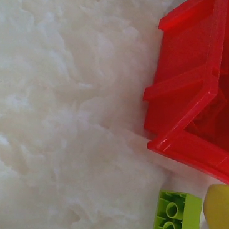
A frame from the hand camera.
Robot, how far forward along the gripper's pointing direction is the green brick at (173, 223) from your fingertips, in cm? 7.3
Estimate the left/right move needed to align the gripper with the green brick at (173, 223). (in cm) 7.8 to the right
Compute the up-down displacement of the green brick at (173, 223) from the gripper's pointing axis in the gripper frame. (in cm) 10.8 down
